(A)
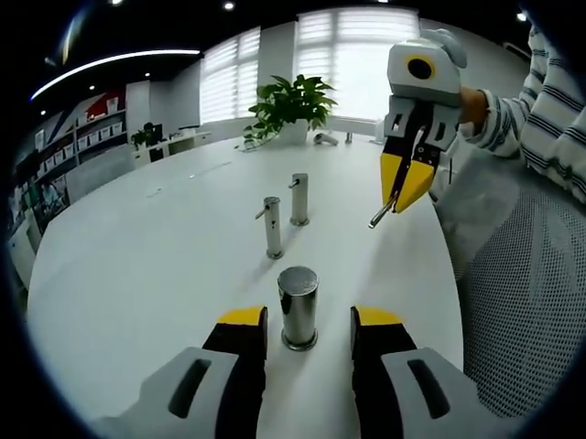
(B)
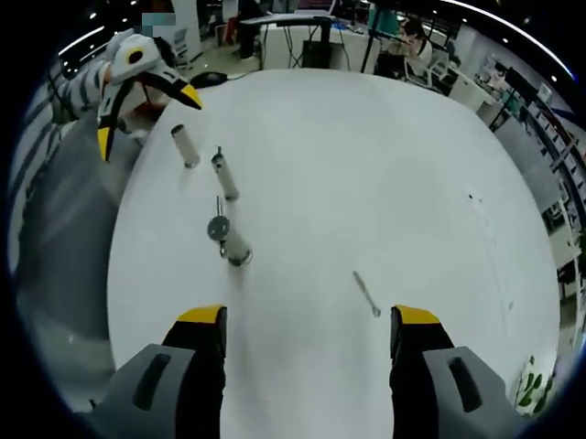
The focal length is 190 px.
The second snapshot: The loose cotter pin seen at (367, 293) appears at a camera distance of 175 mm.
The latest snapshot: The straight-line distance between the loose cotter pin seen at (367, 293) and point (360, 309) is 18 mm.
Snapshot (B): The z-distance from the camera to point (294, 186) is 227 mm.
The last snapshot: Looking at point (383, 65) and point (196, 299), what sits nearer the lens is point (196, 299).
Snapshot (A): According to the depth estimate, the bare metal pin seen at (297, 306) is 87 mm from the camera.
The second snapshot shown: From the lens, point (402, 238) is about 204 mm away.
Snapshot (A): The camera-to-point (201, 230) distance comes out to 233 mm.
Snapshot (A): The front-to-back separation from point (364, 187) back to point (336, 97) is 1675 mm.
